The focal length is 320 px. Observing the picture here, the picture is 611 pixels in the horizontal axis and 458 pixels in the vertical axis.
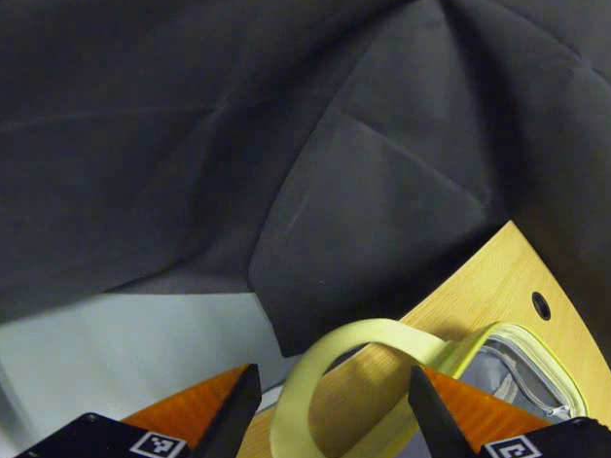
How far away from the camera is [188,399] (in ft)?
0.318

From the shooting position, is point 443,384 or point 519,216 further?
point 519,216

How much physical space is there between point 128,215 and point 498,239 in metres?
0.653

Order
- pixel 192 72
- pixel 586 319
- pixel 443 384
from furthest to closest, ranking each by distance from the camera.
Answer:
pixel 586 319 > pixel 192 72 > pixel 443 384

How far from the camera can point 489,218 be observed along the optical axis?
1.754ft

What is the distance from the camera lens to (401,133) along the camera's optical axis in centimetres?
53.3

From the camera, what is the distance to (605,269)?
35.7cm

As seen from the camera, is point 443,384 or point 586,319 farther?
point 586,319

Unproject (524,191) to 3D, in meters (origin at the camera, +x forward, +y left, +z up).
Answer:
(0.452, -0.387, 0.081)

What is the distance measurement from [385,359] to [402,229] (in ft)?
1.501

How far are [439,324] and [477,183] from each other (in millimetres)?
384

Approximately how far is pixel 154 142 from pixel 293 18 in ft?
0.939

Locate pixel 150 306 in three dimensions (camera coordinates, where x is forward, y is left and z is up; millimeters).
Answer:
(793, 452, -247)

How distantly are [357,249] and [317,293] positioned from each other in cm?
17.0

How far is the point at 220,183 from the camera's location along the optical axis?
0.596m

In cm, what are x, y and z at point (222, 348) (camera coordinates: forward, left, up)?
(79.4, 24.1, -37.5)

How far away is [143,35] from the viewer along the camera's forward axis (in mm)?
255

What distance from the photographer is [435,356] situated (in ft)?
0.572

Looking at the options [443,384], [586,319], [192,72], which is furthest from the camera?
[586,319]

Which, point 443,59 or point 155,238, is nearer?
point 443,59

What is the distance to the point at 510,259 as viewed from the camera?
416 mm

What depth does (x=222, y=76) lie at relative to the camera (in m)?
0.382

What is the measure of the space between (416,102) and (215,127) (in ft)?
1.147
